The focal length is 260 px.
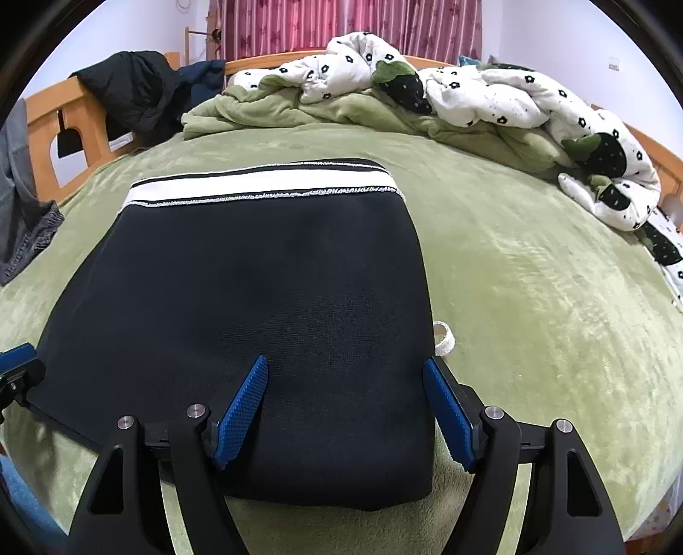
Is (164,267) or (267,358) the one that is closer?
(267,358)

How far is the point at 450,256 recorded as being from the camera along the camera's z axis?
0.23 meters

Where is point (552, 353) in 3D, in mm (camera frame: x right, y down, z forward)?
(164, 49, 158)

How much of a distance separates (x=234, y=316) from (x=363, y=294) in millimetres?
69

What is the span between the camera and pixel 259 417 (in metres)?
0.10

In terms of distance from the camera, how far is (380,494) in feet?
0.26

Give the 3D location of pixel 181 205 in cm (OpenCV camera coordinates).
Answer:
(-15.0, -7.8, 19.6)

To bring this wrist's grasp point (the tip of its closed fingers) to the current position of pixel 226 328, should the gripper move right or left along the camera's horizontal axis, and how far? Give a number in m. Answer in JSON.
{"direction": "left", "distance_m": 0.063}

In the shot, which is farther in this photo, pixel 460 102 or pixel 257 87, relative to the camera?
pixel 257 87

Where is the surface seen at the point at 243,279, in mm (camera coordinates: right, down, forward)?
(-60, -7, 144)

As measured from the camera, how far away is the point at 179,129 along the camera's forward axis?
71.2 cm

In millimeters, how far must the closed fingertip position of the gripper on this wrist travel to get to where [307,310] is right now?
34

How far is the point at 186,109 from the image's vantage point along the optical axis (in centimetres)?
66.6

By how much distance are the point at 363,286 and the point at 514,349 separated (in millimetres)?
126

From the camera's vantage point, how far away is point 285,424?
95 millimetres

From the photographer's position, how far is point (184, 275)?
14.8cm

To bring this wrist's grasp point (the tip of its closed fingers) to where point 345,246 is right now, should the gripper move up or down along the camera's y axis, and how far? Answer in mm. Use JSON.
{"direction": "up", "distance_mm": 62}

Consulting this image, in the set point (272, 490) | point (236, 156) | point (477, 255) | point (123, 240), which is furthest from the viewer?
point (236, 156)

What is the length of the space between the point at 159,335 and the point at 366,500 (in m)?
0.14

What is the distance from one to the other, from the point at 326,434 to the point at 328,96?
745 mm

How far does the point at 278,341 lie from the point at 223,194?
0.15 metres

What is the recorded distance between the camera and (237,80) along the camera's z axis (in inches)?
24.88

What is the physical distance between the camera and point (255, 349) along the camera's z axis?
11.9 centimetres

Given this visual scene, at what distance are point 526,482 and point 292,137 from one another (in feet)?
2.16

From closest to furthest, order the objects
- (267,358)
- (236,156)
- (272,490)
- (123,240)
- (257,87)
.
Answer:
(272,490)
(267,358)
(123,240)
(236,156)
(257,87)

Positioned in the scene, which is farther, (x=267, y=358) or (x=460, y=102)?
(x=460, y=102)

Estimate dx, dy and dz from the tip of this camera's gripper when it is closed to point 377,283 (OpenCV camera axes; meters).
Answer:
(0.015, -0.041, 0.008)
